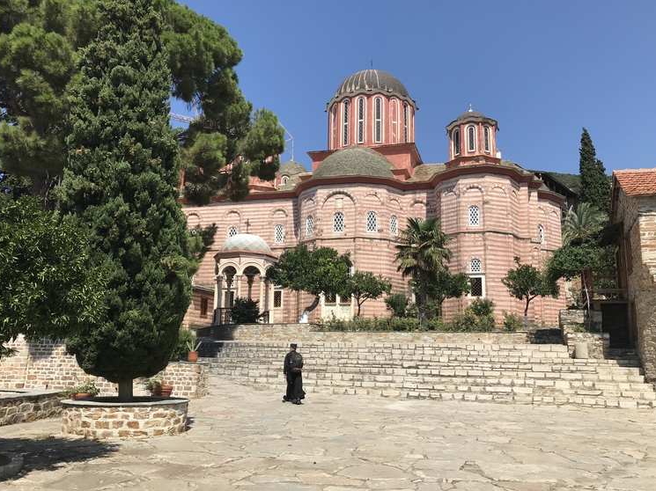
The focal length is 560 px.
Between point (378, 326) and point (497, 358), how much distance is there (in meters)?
7.07

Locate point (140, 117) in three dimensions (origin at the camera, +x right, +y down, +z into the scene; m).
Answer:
(-2.67, -1.83, 7.98)

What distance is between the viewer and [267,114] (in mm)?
17988

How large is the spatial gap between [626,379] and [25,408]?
11.9m

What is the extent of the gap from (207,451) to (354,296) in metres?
19.0

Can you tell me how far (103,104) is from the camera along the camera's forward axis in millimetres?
7873

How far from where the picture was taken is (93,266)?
24.0 ft

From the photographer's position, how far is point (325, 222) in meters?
28.4

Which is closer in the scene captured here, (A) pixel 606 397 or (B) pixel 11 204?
(B) pixel 11 204

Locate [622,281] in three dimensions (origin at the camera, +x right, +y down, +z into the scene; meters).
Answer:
(8.06, 0.98, 15.27)

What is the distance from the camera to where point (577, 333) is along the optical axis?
48.2ft

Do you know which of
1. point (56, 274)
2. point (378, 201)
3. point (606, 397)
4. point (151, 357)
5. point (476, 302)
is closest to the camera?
point (56, 274)

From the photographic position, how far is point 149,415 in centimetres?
717

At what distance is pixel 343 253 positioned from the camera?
26761mm

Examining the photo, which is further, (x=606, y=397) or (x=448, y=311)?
(x=448, y=311)

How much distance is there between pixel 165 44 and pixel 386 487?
1329 cm

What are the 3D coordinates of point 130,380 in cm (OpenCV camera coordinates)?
(-273, 187, 774)

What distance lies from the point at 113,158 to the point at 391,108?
27.3 m

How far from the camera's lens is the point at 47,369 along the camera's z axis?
42.1ft

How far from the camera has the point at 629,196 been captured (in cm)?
1226

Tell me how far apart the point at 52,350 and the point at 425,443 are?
9603 millimetres

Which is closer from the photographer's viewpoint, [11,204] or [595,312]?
[11,204]

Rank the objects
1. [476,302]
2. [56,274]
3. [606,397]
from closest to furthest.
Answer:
[56,274], [606,397], [476,302]
